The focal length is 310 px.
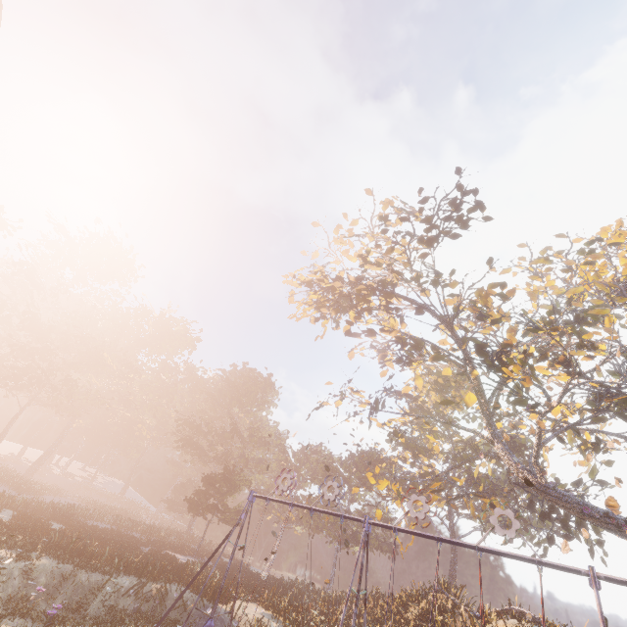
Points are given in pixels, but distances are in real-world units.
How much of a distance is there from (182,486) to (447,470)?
155ft

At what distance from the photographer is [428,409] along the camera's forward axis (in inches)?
1859

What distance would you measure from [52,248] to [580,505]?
254ft

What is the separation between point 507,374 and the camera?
1565cm

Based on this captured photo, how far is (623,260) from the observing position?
27000mm

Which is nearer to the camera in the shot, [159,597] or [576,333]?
[159,597]

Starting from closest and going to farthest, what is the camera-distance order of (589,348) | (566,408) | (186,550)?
1. (589,348)
2. (566,408)
3. (186,550)

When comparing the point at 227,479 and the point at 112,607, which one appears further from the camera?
the point at 227,479

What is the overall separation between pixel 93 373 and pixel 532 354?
63431 mm

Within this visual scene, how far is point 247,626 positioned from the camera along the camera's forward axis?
1634 centimetres

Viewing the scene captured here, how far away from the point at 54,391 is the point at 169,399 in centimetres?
1883

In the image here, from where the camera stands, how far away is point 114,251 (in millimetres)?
61656

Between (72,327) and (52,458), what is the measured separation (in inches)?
1608

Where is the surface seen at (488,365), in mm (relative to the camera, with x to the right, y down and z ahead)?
(8995, 2696, 16125)

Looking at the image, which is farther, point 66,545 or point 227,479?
point 227,479

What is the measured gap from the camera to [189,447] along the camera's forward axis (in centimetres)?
4975

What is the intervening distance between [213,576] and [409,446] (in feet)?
82.6

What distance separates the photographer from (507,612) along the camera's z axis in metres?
18.9

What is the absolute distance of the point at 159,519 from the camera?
203 ft

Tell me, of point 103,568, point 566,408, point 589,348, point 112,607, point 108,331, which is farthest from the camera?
point 108,331

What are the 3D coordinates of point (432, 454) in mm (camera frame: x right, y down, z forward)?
(14606, 17251, 38469)

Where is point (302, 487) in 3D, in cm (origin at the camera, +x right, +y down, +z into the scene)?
(-216, 3333, 6009)

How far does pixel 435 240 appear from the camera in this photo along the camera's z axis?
18.9 meters
